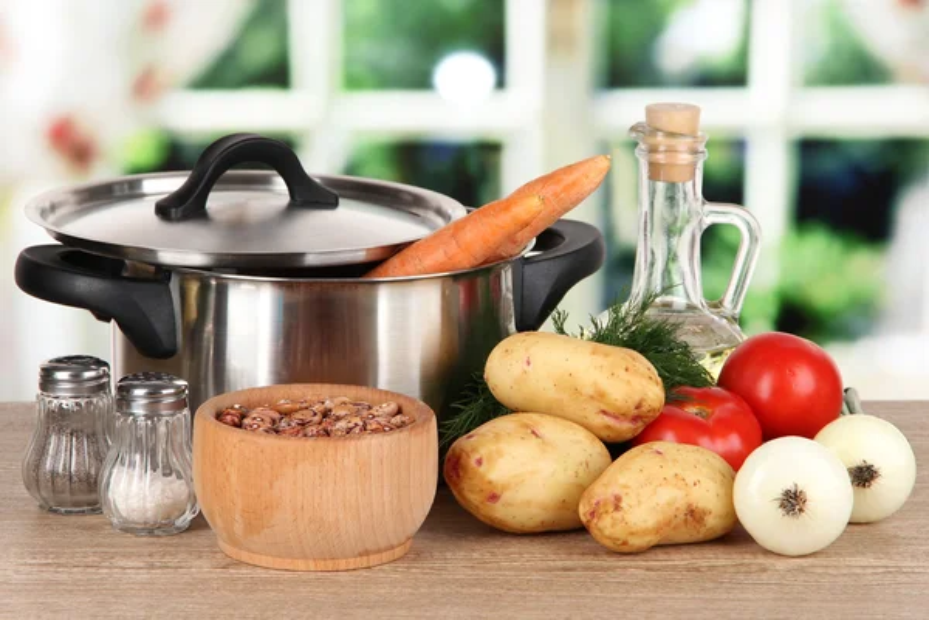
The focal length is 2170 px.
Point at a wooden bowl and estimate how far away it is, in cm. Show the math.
Location: (315, 484)
Opposite edges: (194, 481), (435, 487)
Span in the image = sqrt((435 - 194)**2 + (487 - 481)**2) = 241 px
True span ~ 10.8 cm
Distance from the camera = focal length * true span / span in the image = 2170 * 10.8 / 241 = 97.2 cm
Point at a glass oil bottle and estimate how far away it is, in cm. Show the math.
Location: (685, 231)
Opposite edges: (660, 104), (716, 377)
Span in the image = sqrt((716 - 660)**2 + (377 - 104)**2) = 279 px
True span ~ 14.7 cm
Distance from the camera = focal length * true span / span in the image = 2170 * 14.7 / 279 = 114.3 cm
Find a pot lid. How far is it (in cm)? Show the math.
Location: (243, 214)
Opposite edges: (27, 214), (463, 214)
Span in the image = 463 - 27 = 436 px
True span ~ 22.5 cm
Distance from the camera = focal length * true span / span in the image = 2170 * 22.5 / 436 = 112.0 cm
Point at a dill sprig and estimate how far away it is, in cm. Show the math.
Location: (601, 332)
Opposite edges: (440, 425), (678, 332)
Span in the image = sqrt((678 - 440)**2 + (425 - 332)**2) = 256 px
True span ~ 13.1 cm
Distance from the camera = focal length * true span / span in the image = 2170 * 13.1 / 256 = 111.0 cm
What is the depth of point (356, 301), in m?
1.03
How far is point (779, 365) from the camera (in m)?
1.09
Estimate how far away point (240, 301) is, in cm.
103.0
